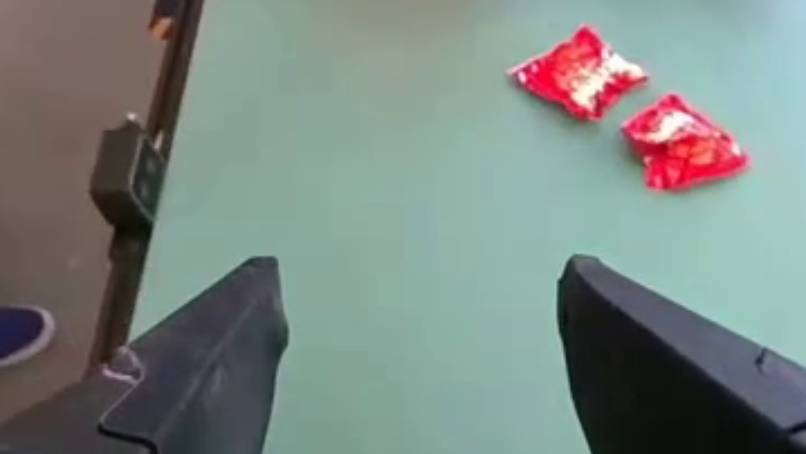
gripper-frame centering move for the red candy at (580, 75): Right 0.141 meters, down 0.059 meters
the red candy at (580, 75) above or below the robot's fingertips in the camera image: Above
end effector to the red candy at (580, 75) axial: 0.416 meters
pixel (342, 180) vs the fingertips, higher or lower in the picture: Higher
